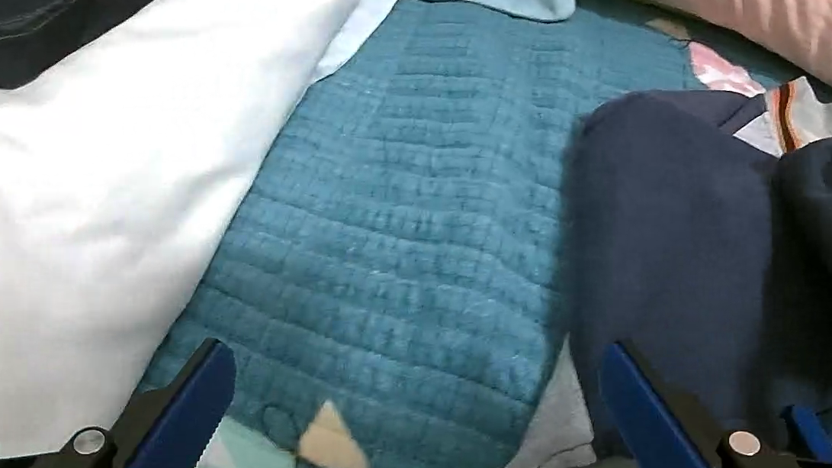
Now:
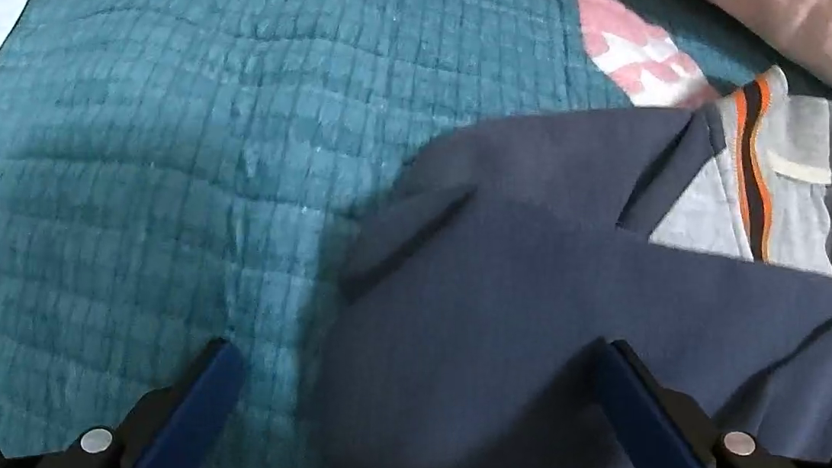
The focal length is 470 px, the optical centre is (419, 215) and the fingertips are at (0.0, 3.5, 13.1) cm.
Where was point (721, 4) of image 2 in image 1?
[772, 48]
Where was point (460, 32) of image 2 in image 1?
[630, 59]
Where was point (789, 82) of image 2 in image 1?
[817, 91]
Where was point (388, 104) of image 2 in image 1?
[598, 83]
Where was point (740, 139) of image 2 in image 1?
[776, 110]
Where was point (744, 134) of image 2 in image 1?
[780, 108]
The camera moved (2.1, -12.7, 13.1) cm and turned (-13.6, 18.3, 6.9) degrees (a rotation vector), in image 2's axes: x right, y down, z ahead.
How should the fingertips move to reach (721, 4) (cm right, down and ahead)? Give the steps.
In image 1: (772, 48)
Lens distortion: too large to triangulate
Estimated depth ≈ 17.2 cm
Right of the camera ≈ 14.3 cm
Down from the camera ≈ -10.0 cm
Offset = (right, down, depth) - fingertips = (14.3, -10.0, 17.2) - (0.0, 3.5, 13.1) = (14.3, -13.5, 4.1) cm
If I closed now, would that point be between the fingertips? no
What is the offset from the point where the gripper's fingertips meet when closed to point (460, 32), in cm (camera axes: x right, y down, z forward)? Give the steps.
In image 1: (630, 59)
Lens distortion: too large to triangulate
Estimated depth ≈ 15.5 cm
Right of the camera ≈ 1.4 cm
Down from the camera ≈ -6.4 cm
Offset = (right, down, depth) - fingertips = (1.4, -6.4, 15.5) - (0.0, 3.5, 13.1) = (1.4, -9.9, 2.4) cm
If I closed now, would that point be between the fingertips? no
